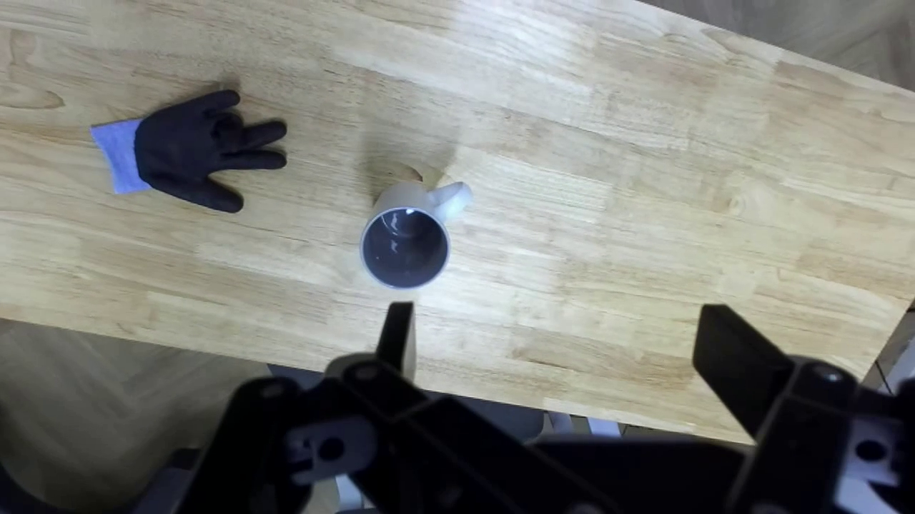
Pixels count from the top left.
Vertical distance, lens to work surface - 58.8 centimetres
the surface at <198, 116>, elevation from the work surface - 1.9 centimetres
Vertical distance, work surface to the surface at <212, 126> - 1.9 centimetres
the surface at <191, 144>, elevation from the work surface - 1.8 centimetres
